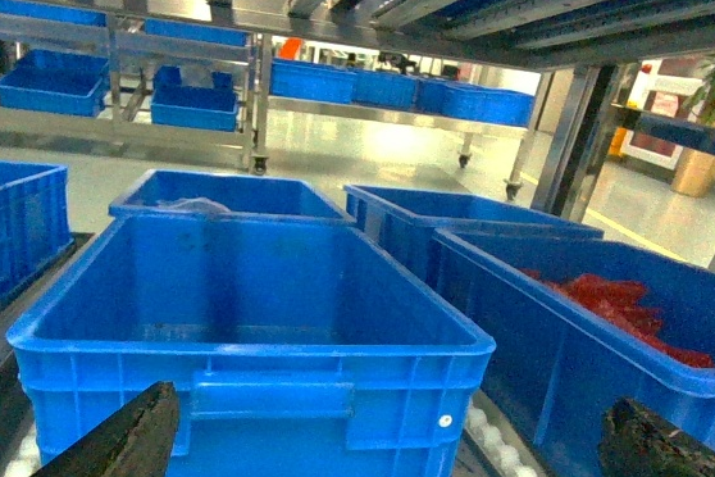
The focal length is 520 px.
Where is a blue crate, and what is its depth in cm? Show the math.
Location: (318, 366)
Edges: (20, 370), (472, 391)
Size in pixels = √((472 − 20)² + (391 − 370)²) = 452 px
Real size ≈ 29.6 cm
Distance from the camera = focal length × real size / size in pixels = 520 × 29.6 / 452 = 34.1 cm
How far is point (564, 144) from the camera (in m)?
1.072
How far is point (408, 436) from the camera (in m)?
0.373
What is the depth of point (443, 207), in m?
1.159
